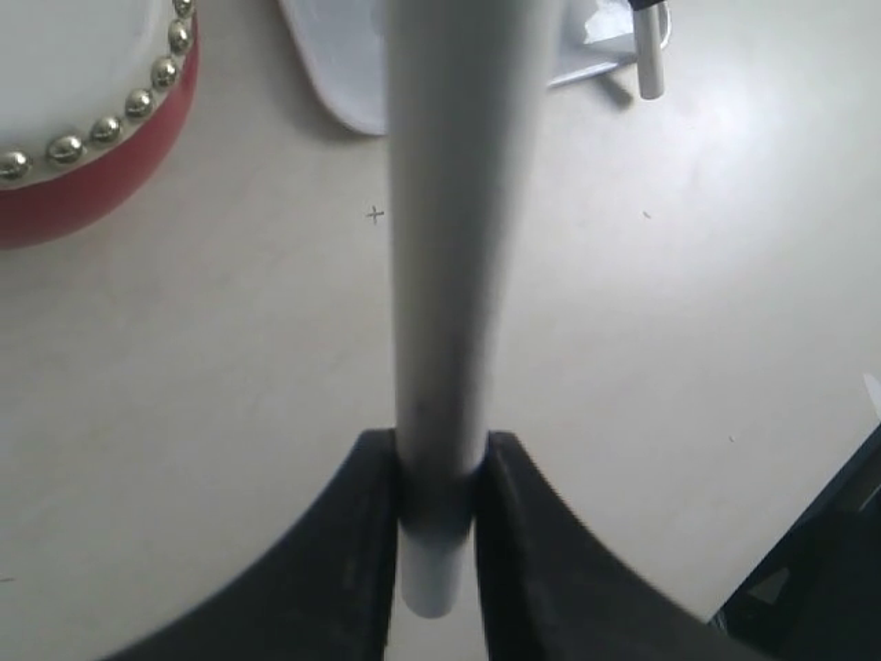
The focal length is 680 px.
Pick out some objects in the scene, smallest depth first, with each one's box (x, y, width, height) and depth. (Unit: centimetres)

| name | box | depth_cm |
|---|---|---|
| red round container | [0, 23, 200, 226] | 19.5 |
| white plastic tray | [279, 0, 393, 135] | 33.1 |

